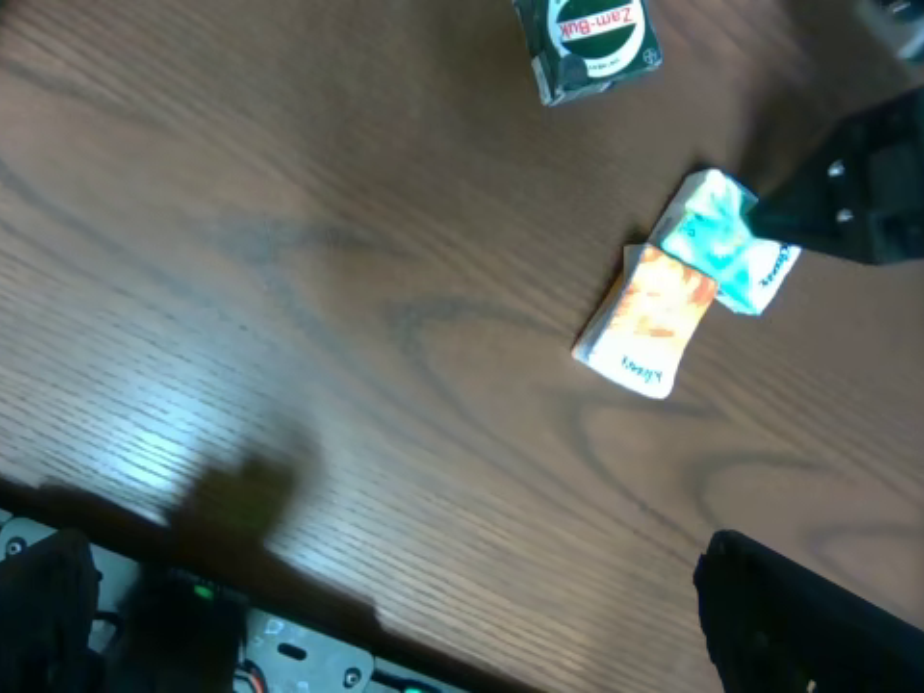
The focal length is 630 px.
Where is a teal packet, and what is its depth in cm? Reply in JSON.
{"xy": [701, 231], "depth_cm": 34.2}
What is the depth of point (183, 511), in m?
0.340
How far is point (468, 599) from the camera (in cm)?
36.9
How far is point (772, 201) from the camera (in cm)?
31.2
